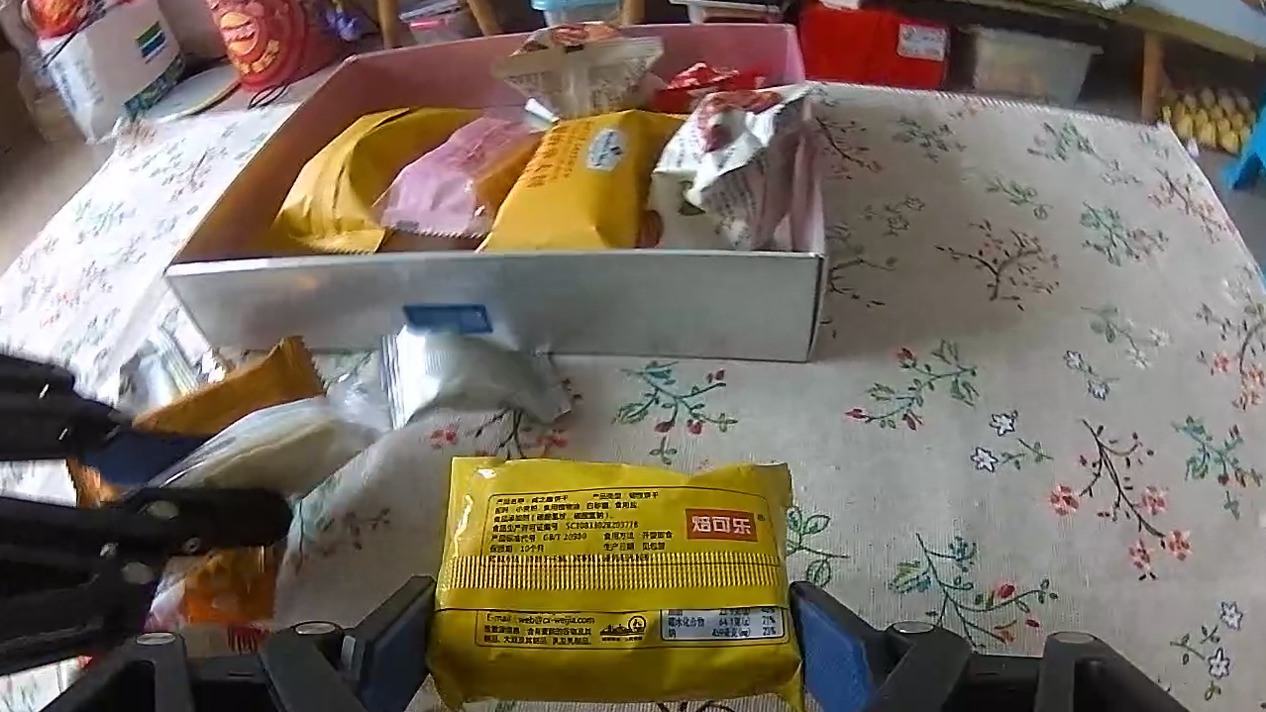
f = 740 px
Q1. Edge to edge, how wide is the yellow packet? Tell me briefly.
A1. Side to side, the width of the yellow packet is about 4.6 centimetres.

Q2. How big is the yellow packet along its longest side? Tell me briefly.
A2. The longest visible dimension of the yellow packet is 6.5 centimetres.

